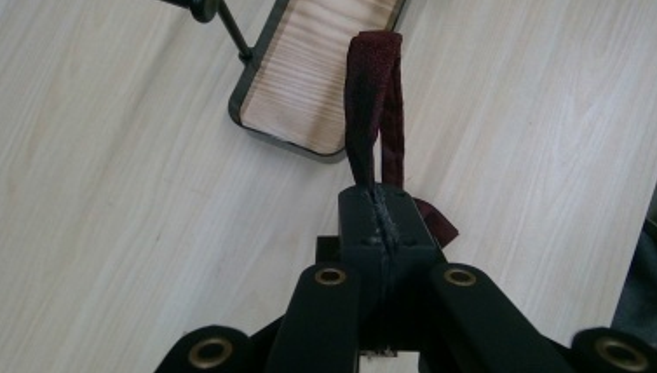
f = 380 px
| farther-by the spot at x=450, y=178 vs the spot at x=354, y=293 | 22.7 cm. |
| farther-by the spot at x=556, y=74 vs the spot at x=351, y=239 | 21.6 cm. |
| the spot at x=286, y=68 depth value | 31.3 cm. |
| the spot at x=105, y=237 z distance from camera | 31.4 cm. |
| measured depth of the spot at x=542, y=143 | 29.3 cm. |
